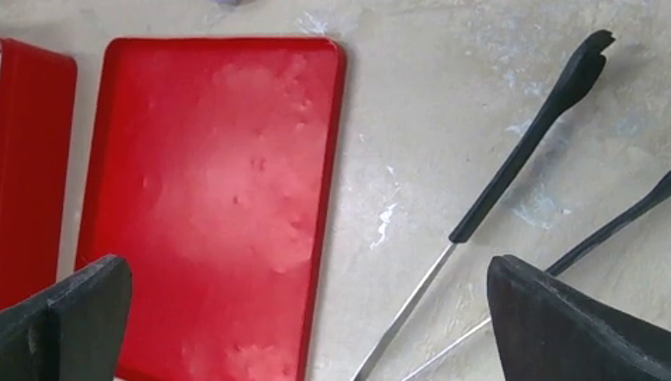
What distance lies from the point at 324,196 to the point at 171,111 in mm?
140

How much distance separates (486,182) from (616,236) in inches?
2.78

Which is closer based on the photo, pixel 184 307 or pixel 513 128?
pixel 513 128

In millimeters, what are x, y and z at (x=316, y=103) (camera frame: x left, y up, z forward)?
(12, 54, 384)

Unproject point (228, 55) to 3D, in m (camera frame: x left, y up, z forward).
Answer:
(0.073, 0.092, 0.416)

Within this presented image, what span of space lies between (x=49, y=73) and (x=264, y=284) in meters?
0.236

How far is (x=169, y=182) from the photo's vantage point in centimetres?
43.2

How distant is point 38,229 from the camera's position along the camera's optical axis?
18.12 inches

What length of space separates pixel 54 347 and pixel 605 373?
90 millimetres

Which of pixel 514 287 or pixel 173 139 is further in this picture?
pixel 173 139

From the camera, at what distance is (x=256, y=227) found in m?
0.398

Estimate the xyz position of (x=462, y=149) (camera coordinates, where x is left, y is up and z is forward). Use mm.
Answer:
(-71, 23, 344)

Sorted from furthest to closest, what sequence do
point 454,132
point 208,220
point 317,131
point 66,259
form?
point 66,259 → point 208,220 → point 317,131 → point 454,132

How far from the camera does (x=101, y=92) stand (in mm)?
456

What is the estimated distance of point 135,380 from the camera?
430mm

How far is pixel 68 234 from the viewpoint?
0.475 meters

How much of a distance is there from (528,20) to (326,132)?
0.131 m

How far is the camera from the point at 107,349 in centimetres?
13.1

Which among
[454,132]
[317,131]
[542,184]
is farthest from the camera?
[317,131]

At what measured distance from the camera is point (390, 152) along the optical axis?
0.362 meters

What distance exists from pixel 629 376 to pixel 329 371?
0.992 feet

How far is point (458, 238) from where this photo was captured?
319mm

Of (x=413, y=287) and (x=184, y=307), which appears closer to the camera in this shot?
(x=413, y=287)
